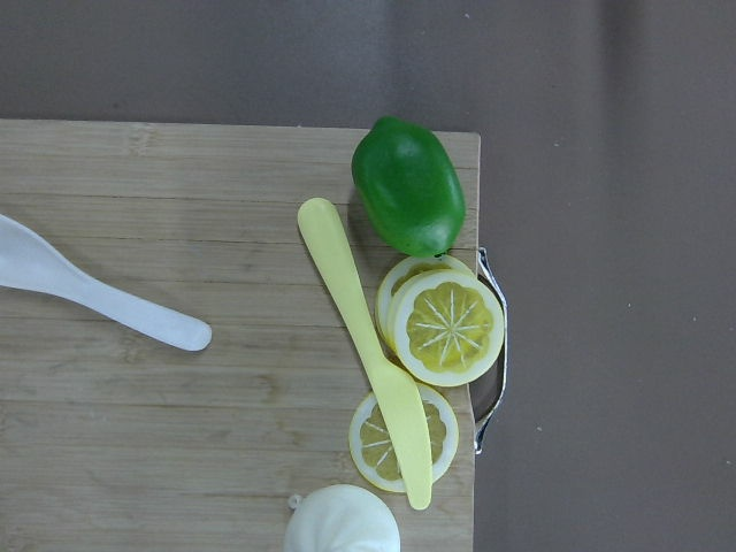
From where the picture was taken, pixel <616, 20> is about 12.3 inches away.
The real-world distance between pixel <643, 455> and pixel <229, 495> is approximately 9.3 inches.
From the lens, pixel <153, 521> is about 11.3 inches away.
In camera coordinates, pixel <319, 79> has a depth of 12.1 inches.
In the real scene, pixel <421, 170> and pixel <537, 367> are separated by 5.5 inches, point to point.
